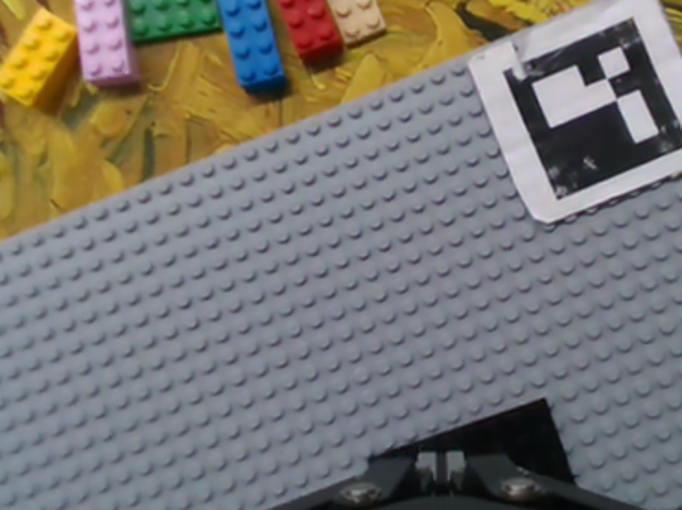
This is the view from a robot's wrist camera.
Q1. Can you estimate how long the yellow brick at <39, 57> is? Reply in plain English.
A1. 32 mm end to end.

Q2. What's the camera's distance to the yellow brick at <39, 57>? Reply in plain English.
A2. The yellow brick at <39, 57> sits about 288 mm away.

Q3. Between the yellow brick at <39, 57> and the blue brick at <246, 21>, how far is it? Reply in plain English.
A3. About 72 mm, straight-line.

